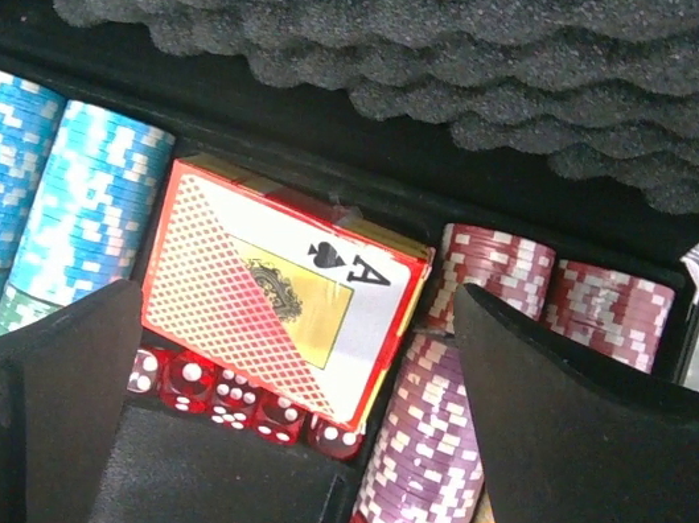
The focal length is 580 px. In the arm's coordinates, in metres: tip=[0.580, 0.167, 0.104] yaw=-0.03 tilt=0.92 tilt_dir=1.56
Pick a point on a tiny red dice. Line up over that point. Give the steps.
Tiny red dice: pixel (186, 390)
Going straight down, the gripper lands at: (303, 285)
Error right in the picture ~ -0.043 m
Error up in the picture ~ -0.039 m
Picture right, in the arm's axes = (cos(yaw), sin(yaw)) = (cos(-0.03), sin(-0.03)) = (1.000, -0.030)
Picture up, in the arm's axes = (-sin(yaw), cos(yaw)) = (0.030, 1.000)
Move = error right * picture right + error up * picture up = -0.043 * (1.000, -0.030) + (-0.039) * (0.030, 1.000) = (-0.044, -0.038) m
Goal = tip + move = (0.580, 0.167) + (-0.044, -0.038) = (0.536, 0.129) m
Distance to move = sqrt((-0.044)**2 + (-0.038)**2) = 0.058 m
Lined up to begin with (within 0.02 m)? 0.058 >= 0.02, so no
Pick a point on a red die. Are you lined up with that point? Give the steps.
Red die: pixel (338, 443)
Going straight down, the gripper lands at: (303, 285)
Error right in the picture ~ 0.012 m
Error up in the picture ~ -0.060 m
Picture right, in the arm's axes = (cos(yaw), sin(yaw)) = (cos(-0.03), sin(-0.03)) = (1.000, -0.030)
Picture up, in the arm's axes = (-sin(yaw), cos(yaw)) = (0.030, 1.000)
Move = error right * picture right + error up * picture up = 0.012 * (1.000, -0.030) + (-0.060) * (0.030, 1.000) = (0.010, -0.060) m
Goal = tip + move = (0.580, 0.167) + (0.010, -0.060) = (0.590, 0.107) m
Distance to move = sqrt(0.010**2 + (-0.060)**2) = 0.061 m
Lined up (within 0.02 m)? 0.061 >= 0.02, so no
